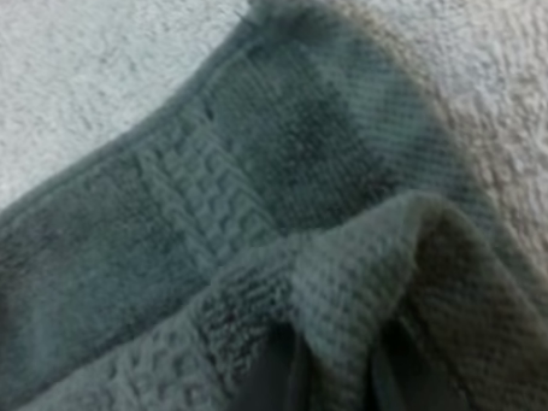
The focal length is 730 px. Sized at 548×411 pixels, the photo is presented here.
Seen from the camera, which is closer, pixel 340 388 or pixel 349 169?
pixel 340 388

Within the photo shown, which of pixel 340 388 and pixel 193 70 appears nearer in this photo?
pixel 340 388

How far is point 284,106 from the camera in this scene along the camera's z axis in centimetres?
17.9

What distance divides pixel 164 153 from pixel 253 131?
25mm

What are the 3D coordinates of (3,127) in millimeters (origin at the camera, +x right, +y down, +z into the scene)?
(-78, -23, 217)

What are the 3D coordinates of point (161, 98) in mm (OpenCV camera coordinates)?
(-29, -28, 193)

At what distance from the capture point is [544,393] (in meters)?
0.135

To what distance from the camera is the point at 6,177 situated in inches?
8.51

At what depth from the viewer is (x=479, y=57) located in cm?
15.6

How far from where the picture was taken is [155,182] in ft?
0.613

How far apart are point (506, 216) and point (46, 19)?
13.6 centimetres

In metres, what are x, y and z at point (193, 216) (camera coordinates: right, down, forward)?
(-0.020, 0.003, 0.180)

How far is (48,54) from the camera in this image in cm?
20.8

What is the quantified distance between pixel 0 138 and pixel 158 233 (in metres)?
0.066

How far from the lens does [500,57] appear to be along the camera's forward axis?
15.5cm

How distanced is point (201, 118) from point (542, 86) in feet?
0.268

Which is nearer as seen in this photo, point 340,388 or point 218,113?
point 340,388

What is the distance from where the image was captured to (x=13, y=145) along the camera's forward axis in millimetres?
215

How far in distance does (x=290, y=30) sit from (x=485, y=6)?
0.154 ft

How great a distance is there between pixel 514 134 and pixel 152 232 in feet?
0.293

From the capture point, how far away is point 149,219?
18.5cm
